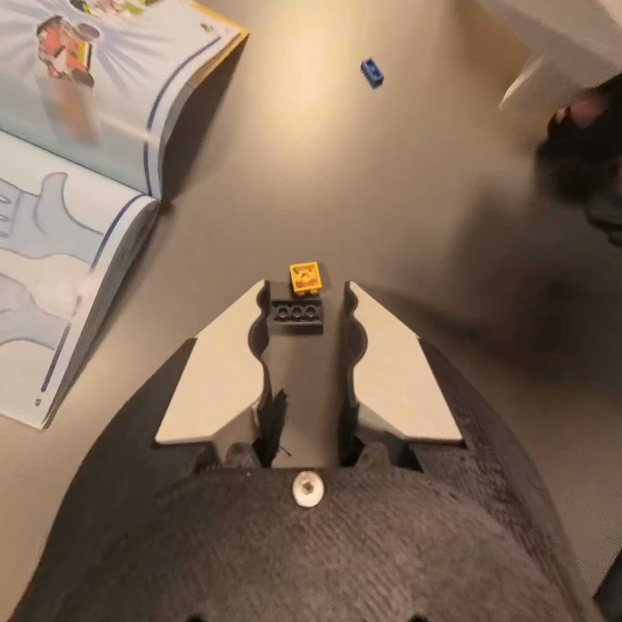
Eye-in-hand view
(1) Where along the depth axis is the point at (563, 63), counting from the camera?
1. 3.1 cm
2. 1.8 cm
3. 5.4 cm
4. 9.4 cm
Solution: 4
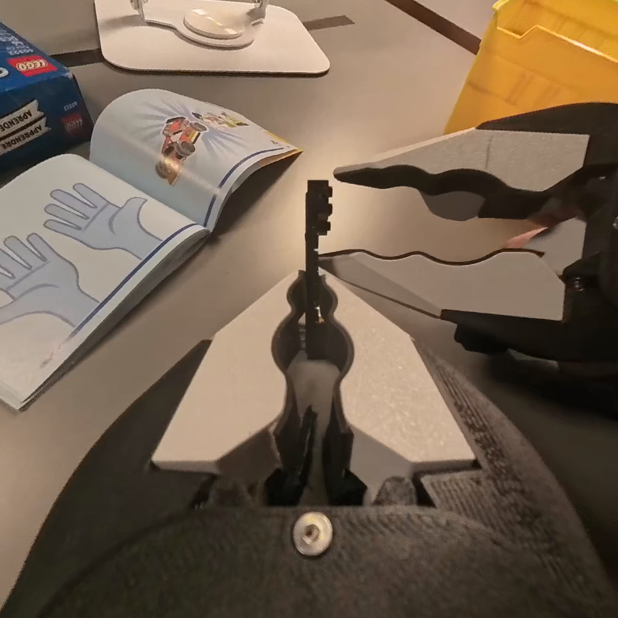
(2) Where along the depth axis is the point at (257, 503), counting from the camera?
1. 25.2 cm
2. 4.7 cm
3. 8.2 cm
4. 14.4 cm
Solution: 4
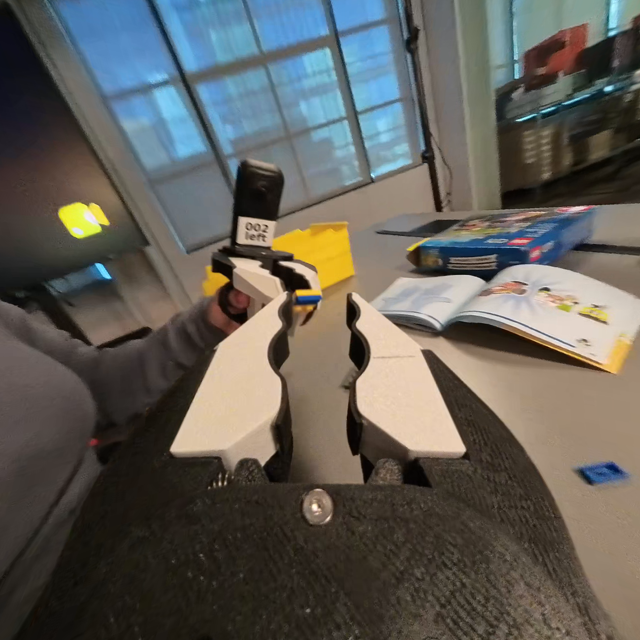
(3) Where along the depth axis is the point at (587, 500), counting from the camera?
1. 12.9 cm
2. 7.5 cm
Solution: 1
